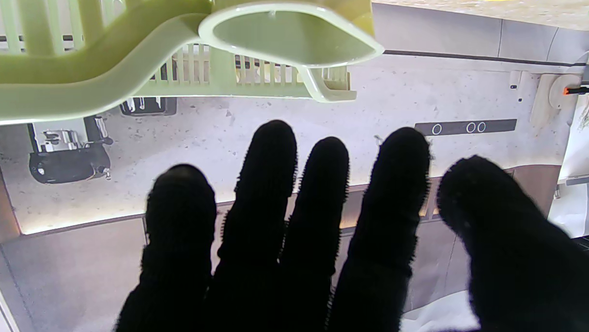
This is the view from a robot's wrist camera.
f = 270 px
Which is more close to camera, point (463, 152) or point (177, 137)? Answer in a sentence.

Point (463, 152) and point (177, 137) differ in depth, and the closer of them is point (177, 137).

Which is more close to camera, point (418, 67) or point (159, 41)? Answer in a sentence.

Point (418, 67) and point (159, 41) differ in depth, and the closer of them is point (159, 41).

Which is more close to camera, point (369, 52) or point (51, 310)? Answer in a sentence.

Point (369, 52) and point (51, 310) differ in depth, and the closer of them is point (369, 52).

Give the depth of point (34, 198) relative to the camera. [cm] Answer in a sentence.

Seen from the camera, point (34, 198) lies at a depth of 43.1 centimetres.

